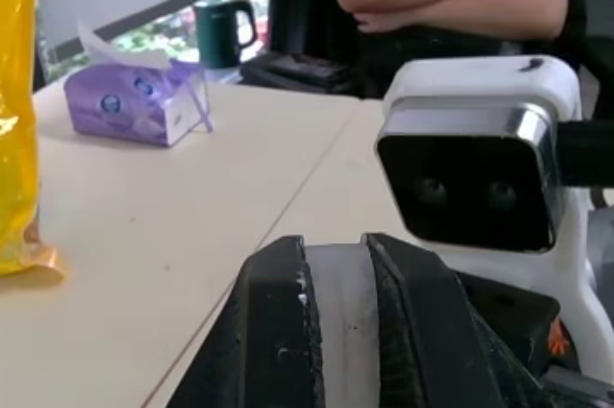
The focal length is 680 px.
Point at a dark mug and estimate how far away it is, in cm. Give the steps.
Position in the image: (222, 33)
Opposite edges: (226, 0), (226, 69)
Size in the image = 69 − 0 = 69 px
Real size ≈ 14.7 cm
Distance = focal length × real size / size in the image = 680 × 14.7 / 69 = 144.9 cm
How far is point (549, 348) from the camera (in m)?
0.167
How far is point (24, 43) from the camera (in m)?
0.457
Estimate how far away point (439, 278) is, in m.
0.082
